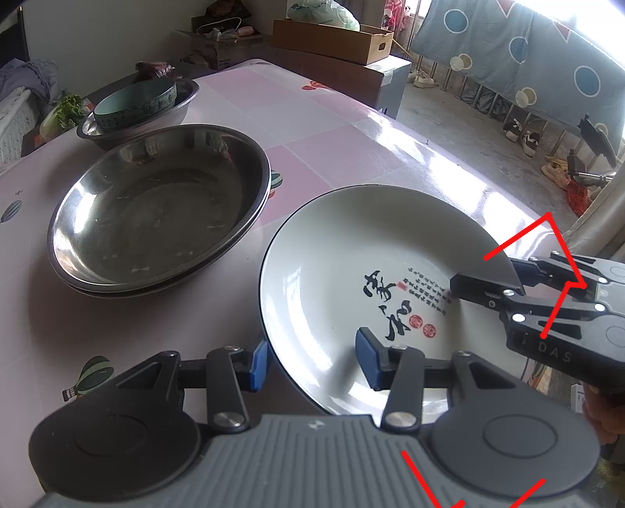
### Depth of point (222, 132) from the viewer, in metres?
~0.248m

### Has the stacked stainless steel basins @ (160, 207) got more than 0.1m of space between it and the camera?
yep

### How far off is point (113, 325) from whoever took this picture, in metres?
~0.168m

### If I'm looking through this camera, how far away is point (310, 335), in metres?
~0.161m

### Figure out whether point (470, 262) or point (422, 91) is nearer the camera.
point (470, 262)

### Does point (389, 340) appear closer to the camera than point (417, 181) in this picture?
yep

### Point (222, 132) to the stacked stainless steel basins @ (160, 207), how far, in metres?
~0.092m

